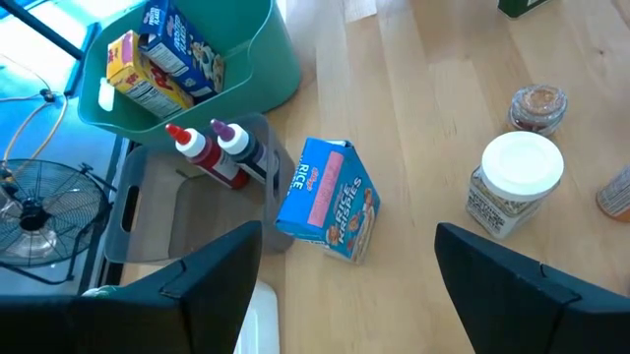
[request] How far to the left or right of where the gripper is pointing is the blue carton @ x=327, y=215, in mm? No need to be exact. Digits only. Positive means right.
[reply] -4
[request] If the gripper were to line up with the white-capped jar @ x=515, y=178, would it shift left or right?
[reply] right
[request] Tell me whether the jaws would still fall short of the blue carton @ x=327, y=215 once pushed 43 millimeters along their axis. (Y/N)
[reply] Y
[request] Project the fingertip-to-white-capped jar @ x=515, y=178 vector onto the approach axis: how long is it, in mm? No need to be exact. Digits only.
[reply] 89
